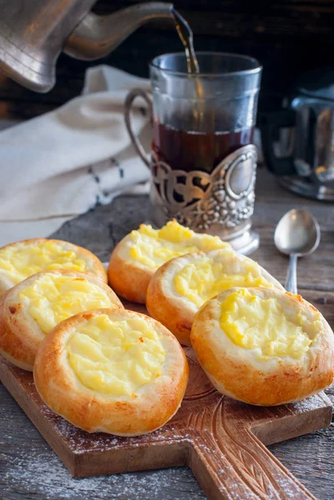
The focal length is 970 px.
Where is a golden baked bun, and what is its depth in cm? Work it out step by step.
Pixel: (112, 372)
Edge pixels: (35, 362), (185, 382)
Size in the image = sqrt((185 - 35)^2 + (382 - 362)^2) = 151 px
True size ≈ 7.4 cm
Distance = focal length * true size / size in the image = 970 * 7.4 / 151 = 47.5 cm
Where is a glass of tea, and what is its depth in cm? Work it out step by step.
Pixel: (204, 143)
Edge pixels: (197, 53), (212, 233)
Size in the image = sqrt((212 - 197)^2 + (233 - 53)^2) = 181 px
True size ≈ 12.0 cm
Distance = focal length * true size / size in the image = 970 * 12.0 / 181 = 64.3 cm
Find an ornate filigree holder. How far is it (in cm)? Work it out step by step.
Pixel: (210, 198)
Edge pixels: (151, 187), (253, 206)
Size in the image = sqrt((253 - 151)^2 + (206 - 187)^2) = 104 px
True size ≈ 7.0 cm
Distance = focal length * true size / size in the image = 970 * 7.0 / 104 = 65.3 cm
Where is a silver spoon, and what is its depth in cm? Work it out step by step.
Pixel: (296, 241)
Edge pixels: (290, 291), (301, 210)
Size in the image = sqrt((301 - 290)^2 + (291 - 210)^2) = 82 px
True size ≈ 5.7 cm
Distance = focal length * true size / size in the image = 970 * 5.7 / 82 = 67.4 cm
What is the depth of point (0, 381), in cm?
51.9
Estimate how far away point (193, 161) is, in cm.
63.6
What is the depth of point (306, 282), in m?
0.630
